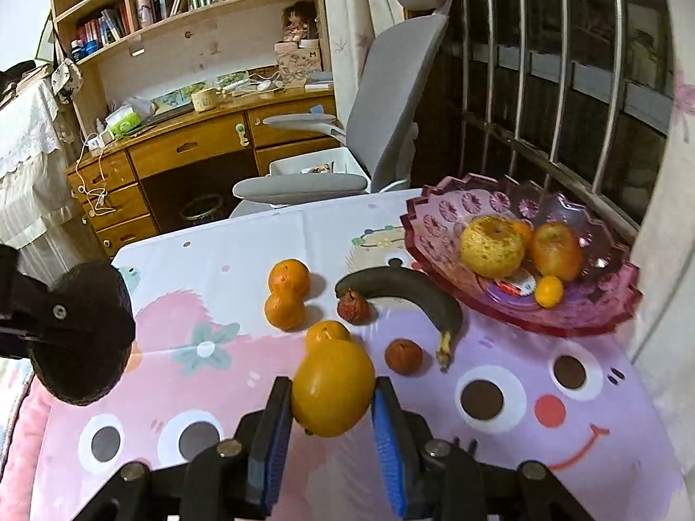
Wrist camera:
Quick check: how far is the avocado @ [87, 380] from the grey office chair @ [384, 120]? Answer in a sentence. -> The 3D distance between the avocado and the grey office chair comes to 67.8 centimeters.
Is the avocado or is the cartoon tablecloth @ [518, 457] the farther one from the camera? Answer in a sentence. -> Between the avocado and the cartoon tablecloth, the one lying at greater depth is the cartoon tablecloth.
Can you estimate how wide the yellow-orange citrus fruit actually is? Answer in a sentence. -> The width across the yellow-orange citrus fruit works out to 2.9 centimeters.
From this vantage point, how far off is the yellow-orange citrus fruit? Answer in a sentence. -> The camera sees the yellow-orange citrus fruit at a depth of 10.7 centimeters.
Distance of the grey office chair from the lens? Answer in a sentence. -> Looking through the camera, the grey office chair is about 60.2 centimeters away.
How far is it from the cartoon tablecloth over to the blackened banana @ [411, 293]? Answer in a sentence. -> distance from the cartoon tablecloth to the blackened banana is roughly 18.6 centimeters
